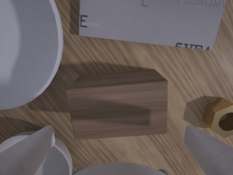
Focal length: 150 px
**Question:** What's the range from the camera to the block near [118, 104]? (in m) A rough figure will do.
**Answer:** 0.14

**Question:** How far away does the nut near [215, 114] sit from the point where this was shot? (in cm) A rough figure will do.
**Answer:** 18

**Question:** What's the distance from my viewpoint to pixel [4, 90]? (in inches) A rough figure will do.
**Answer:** 7

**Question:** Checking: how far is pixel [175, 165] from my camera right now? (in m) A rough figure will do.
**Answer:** 0.22

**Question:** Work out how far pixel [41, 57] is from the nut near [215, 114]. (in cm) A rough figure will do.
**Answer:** 21

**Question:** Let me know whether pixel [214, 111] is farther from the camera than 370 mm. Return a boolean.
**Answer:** False

